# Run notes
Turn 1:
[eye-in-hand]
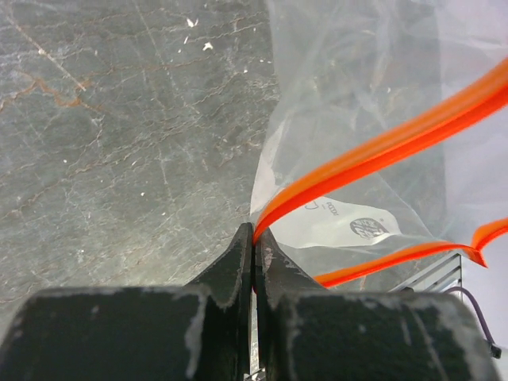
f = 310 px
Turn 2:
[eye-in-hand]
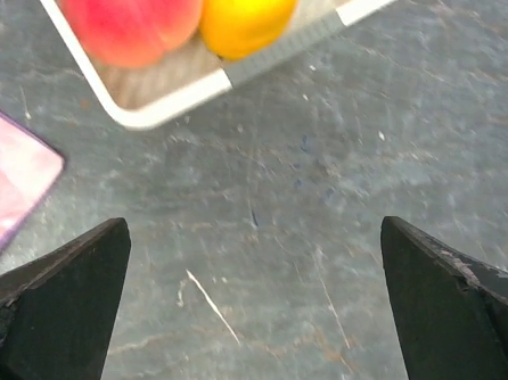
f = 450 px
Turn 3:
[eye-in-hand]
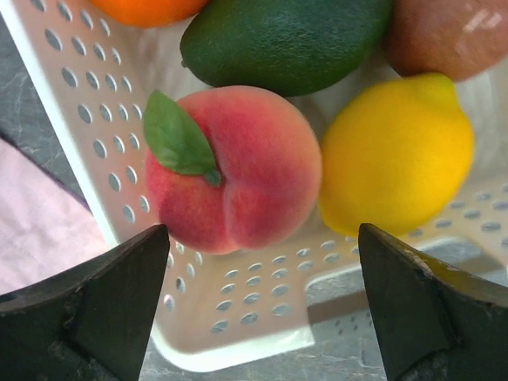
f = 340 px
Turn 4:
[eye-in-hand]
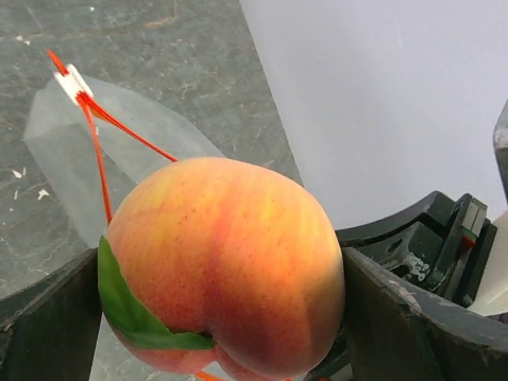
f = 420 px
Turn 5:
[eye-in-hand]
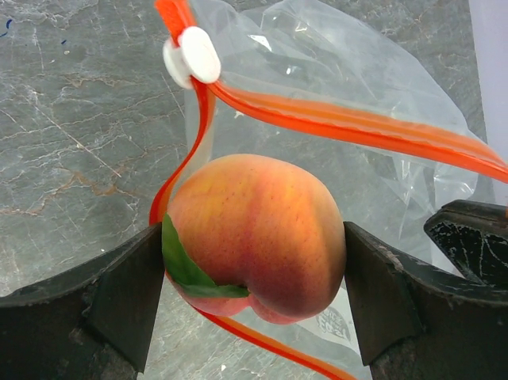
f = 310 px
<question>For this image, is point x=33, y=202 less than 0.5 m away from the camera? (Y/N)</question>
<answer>Y.</answer>
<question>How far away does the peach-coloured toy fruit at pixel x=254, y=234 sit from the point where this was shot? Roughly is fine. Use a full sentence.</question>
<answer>The peach-coloured toy fruit at pixel x=254, y=234 has a depth from the camera of 0.11 m.</answer>
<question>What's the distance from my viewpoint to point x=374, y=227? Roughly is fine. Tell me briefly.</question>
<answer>The depth of point x=374, y=227 is 0.38 m.</answer>
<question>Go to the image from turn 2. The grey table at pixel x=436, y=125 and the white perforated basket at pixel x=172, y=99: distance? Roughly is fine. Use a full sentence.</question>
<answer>The actual distance between the grey table at pixel x=436, y=125 and the white perforated basket at pixel x=172, y=99 is close to 0.24 m.</answer>
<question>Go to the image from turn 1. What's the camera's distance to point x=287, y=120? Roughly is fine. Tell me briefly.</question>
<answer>The z-distance from the camera to point x=287, y=120 is 0.36 m.</answer>
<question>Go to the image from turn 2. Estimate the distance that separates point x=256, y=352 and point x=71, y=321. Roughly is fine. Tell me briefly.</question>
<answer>Point x=256, y=352 and point x=71, y=321 are 0.25 m apart.</answer>
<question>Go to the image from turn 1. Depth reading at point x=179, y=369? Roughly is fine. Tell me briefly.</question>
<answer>Point x=179, y=369 appears at a camera distance of 0.03 m.</answer>
